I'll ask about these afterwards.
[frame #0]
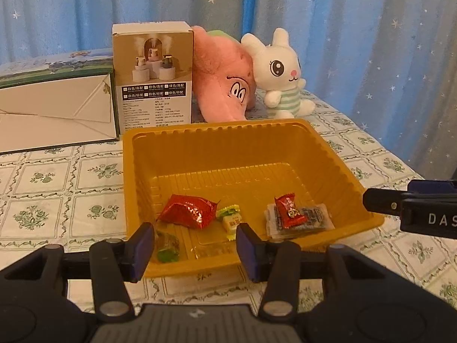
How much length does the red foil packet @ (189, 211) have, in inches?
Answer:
roughly 2.3 inches
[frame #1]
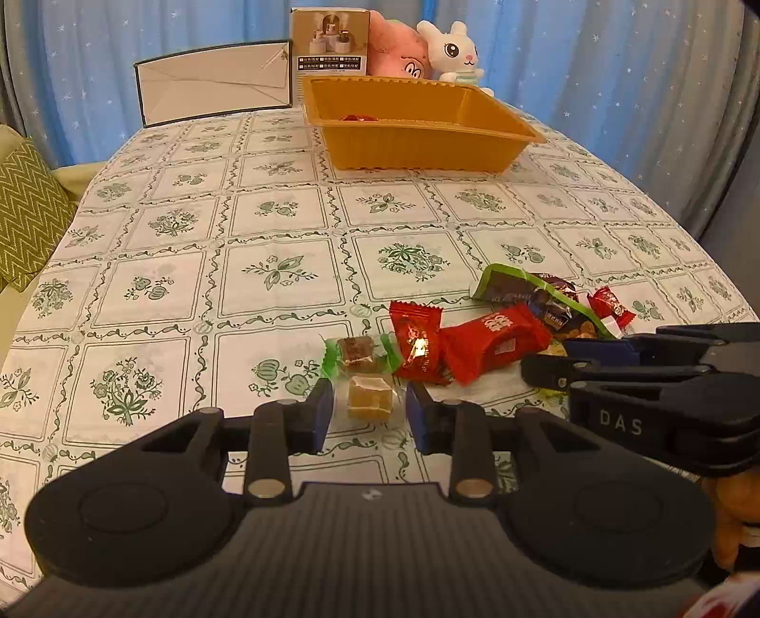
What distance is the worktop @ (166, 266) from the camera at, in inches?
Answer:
roughly 9.6 inches
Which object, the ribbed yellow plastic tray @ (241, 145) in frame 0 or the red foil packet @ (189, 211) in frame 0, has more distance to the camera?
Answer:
the ribbed yellow plastic tray
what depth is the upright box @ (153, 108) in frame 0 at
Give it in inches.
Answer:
roughly 19.0 inches
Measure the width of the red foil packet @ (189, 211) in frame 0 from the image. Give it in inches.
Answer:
roughly 1.4 inches
